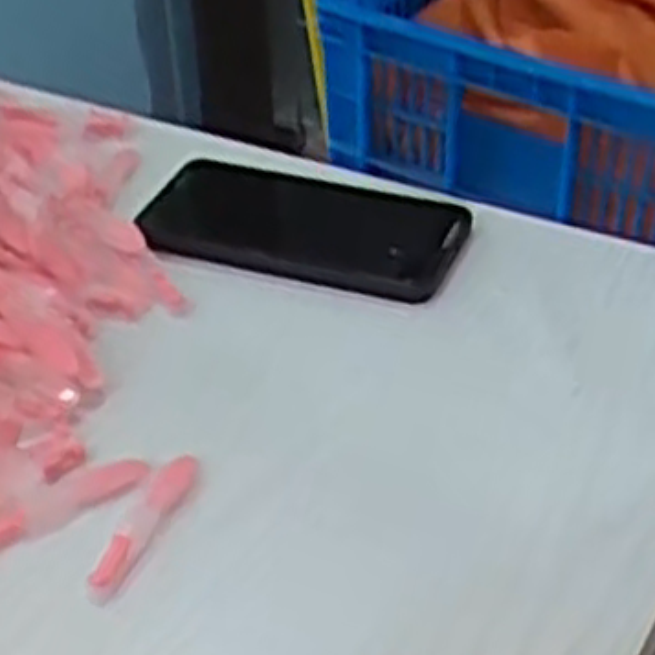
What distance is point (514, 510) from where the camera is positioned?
485 millimetres

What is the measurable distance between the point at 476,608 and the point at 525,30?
84.1 cm

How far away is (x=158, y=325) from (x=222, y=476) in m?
0.114

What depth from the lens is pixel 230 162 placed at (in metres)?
0.693

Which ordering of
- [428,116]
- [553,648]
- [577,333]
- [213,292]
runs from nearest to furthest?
[553,648]
[577,333]
[213,292]
[428,116]

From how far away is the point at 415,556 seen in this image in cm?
45.1

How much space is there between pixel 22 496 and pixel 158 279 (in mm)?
151

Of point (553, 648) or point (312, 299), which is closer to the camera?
point (553, 648)

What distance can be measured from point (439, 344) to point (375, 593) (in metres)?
0.142

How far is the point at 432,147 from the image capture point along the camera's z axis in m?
1.287

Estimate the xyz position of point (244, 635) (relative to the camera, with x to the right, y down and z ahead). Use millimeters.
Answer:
(-29, 107, 442)

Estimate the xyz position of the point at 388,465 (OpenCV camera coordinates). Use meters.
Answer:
(0.024, 0.054, 0.500)

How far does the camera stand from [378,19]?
3.945 feet

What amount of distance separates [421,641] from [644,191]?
0.705 metres

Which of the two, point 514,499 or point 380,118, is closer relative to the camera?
point 514,499

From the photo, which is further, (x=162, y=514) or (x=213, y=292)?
(x=213, y=292)

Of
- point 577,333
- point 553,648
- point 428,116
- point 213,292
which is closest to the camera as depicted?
point 553,648

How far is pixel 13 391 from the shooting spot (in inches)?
21.55

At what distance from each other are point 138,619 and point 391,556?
9.4 cm

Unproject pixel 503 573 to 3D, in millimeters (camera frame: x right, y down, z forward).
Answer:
(63, 88, 458)

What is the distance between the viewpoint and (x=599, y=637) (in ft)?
1.464

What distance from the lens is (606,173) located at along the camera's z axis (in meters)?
1.099

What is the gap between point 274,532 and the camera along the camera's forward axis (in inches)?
18.50
